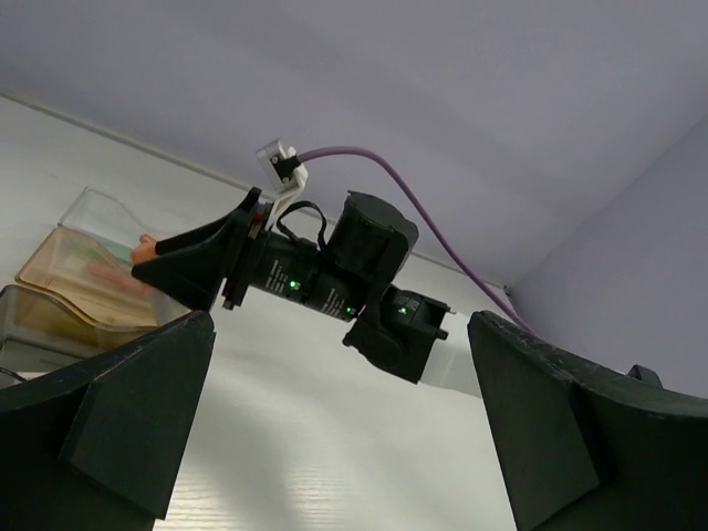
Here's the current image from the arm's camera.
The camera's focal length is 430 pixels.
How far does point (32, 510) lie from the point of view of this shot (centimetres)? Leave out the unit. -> 7
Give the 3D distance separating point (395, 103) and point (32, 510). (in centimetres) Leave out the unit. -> 77
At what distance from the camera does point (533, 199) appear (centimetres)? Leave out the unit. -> 97
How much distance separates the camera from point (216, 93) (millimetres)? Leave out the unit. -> 691
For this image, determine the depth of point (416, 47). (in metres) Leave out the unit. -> 0.69
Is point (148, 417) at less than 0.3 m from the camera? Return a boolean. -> true
